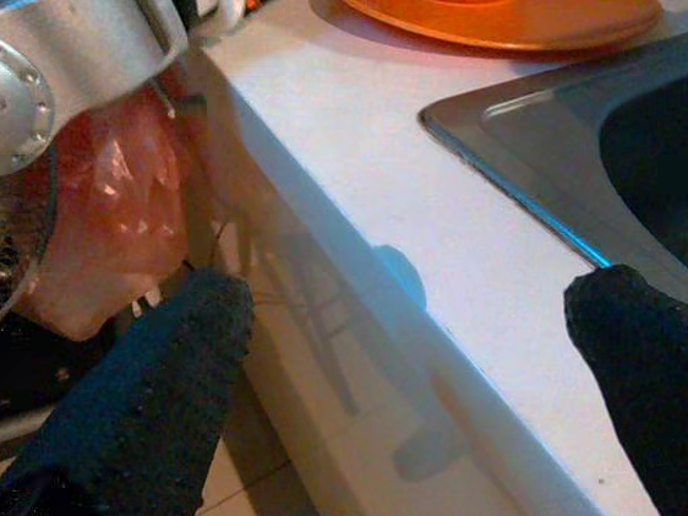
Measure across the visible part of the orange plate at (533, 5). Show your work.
Actual size ≈ 20.9 cm
Edge pixels: (345, 2), (662, 8)
Apparent size = √((662 - 345)² + (8 - 2)²) = 317 px
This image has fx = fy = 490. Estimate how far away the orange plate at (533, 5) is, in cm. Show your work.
Depth = focal length · actual size / apparent size = 490 · 20.9 / 317 = 32.3 cm
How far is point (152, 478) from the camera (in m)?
0.064
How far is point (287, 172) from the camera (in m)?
0.238
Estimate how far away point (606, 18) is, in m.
0.322
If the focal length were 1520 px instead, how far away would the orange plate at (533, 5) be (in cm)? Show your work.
Depth = focal length · actual size / apparent size = 1520 · 20.9 / 317 = 100.2 cm
